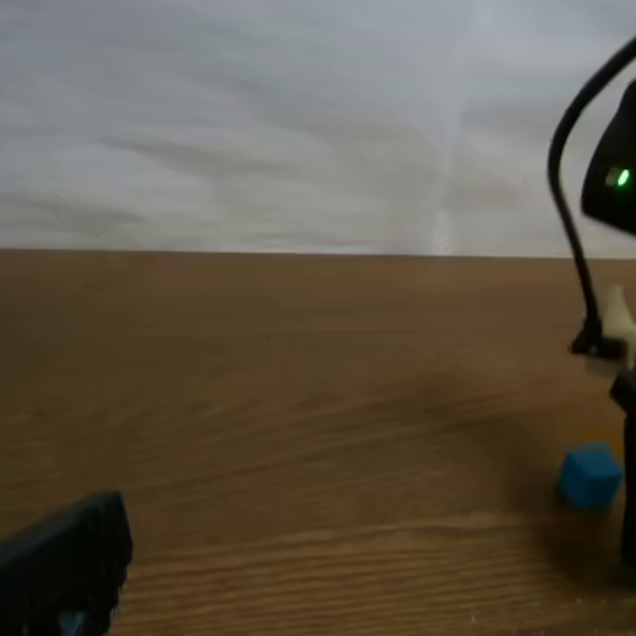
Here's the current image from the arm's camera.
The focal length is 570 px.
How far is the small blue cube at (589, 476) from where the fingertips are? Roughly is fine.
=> approx. 29 cm
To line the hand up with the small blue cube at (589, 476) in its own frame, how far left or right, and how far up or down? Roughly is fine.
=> 10 cm to the right; 17 cm down
